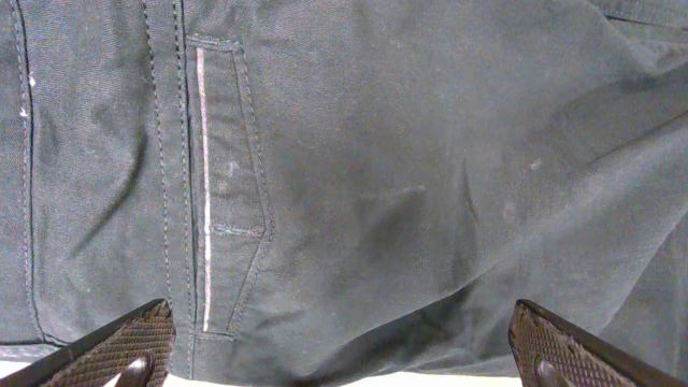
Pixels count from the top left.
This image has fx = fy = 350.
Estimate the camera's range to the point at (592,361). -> It's roughly 2.6 in from the lens.
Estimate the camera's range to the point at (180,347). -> It's roughly 5.7 in from the lens.
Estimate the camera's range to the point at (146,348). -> It's roughly 3.3 in from the lens.
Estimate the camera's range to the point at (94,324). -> It's roughly 5.1 in from the lens.
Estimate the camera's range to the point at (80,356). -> It's roughly 2.5 in from the lens.
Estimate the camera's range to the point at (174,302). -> It's roughly 5.4 in from the lens.
